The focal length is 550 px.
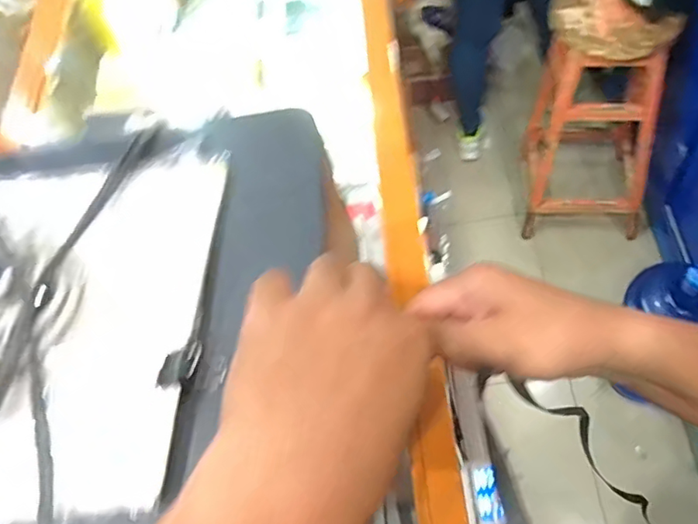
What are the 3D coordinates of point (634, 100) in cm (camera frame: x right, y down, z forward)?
(78.4, -43.9, 146.3)

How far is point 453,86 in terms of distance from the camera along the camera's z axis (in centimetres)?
212.4

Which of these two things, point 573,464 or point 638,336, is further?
point 573,464

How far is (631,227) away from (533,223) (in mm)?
331

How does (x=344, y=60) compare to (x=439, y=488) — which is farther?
(x=344, y=60)

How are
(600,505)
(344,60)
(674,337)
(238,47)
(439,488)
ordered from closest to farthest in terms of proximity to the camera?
(674,337)
(439,488)
(344,60)
(238,47)
(600,505)

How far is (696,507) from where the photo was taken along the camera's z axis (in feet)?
4.164

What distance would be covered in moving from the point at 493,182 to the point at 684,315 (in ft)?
3.570

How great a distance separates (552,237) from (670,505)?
89.6 cm

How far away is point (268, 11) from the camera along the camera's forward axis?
1.199m

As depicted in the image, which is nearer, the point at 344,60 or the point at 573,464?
the point at 344,60

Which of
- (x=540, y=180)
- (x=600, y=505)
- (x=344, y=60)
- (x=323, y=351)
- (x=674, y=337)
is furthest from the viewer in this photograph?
(x=540, y=180)

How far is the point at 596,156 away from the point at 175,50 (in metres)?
1.361

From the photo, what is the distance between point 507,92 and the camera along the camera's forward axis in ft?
7.482

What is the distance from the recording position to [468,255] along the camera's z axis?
69.80 inches

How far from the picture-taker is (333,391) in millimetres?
200

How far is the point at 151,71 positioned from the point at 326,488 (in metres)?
1.163

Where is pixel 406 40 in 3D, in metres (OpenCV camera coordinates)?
(0.223, -0.770, 2.065)

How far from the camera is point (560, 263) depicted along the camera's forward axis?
70.24 inches

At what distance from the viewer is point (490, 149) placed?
2.116m

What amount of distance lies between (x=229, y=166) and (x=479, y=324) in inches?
8.09

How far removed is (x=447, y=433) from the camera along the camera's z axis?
0.409 meters

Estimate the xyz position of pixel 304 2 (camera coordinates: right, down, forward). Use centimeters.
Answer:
(-7.1, -48.9, 116.7)
